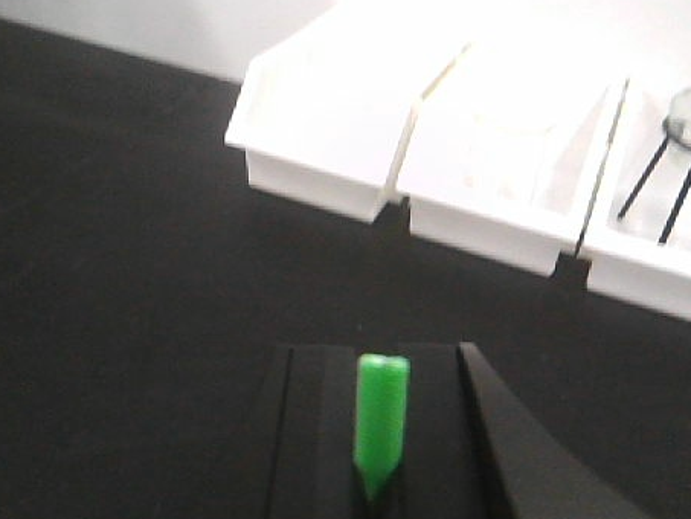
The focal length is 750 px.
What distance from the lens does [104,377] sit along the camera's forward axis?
1.671 ft

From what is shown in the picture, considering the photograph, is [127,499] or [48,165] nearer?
[127,499]

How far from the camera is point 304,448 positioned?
0.312 feet

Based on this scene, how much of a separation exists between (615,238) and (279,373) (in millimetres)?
518

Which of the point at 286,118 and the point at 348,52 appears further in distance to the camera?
the point at 348,52

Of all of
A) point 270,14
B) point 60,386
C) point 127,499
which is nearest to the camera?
point 127,499

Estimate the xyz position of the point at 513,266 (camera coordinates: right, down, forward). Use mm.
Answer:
(144, 6, 645)

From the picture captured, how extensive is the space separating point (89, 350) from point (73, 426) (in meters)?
0.066

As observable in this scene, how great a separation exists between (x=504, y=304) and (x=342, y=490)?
1.740ft

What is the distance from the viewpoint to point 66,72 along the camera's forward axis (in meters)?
0.885

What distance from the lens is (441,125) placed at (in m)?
0.632

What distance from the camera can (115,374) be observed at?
0.513 m

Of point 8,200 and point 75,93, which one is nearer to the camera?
point 8,200

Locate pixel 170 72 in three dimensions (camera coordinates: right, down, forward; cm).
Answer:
(-21.1, -22.6, 90.9)

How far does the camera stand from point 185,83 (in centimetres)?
88.9

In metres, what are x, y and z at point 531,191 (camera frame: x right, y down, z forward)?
(0.151, -0.055, 0.604)

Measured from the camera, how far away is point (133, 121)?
803 millimetres

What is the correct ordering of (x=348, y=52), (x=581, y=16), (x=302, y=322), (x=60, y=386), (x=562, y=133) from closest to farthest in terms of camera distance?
(x=60, y=386) < (x=302, y=322) < (x=562, y=133) < (x=581, y=16) < (x=348, y=52)

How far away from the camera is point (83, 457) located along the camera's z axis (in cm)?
46.0

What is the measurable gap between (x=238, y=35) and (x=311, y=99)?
216 mm

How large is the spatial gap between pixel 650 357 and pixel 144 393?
0.364 m

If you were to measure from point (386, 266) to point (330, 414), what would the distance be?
1.745 ft

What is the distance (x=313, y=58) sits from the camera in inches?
29.48
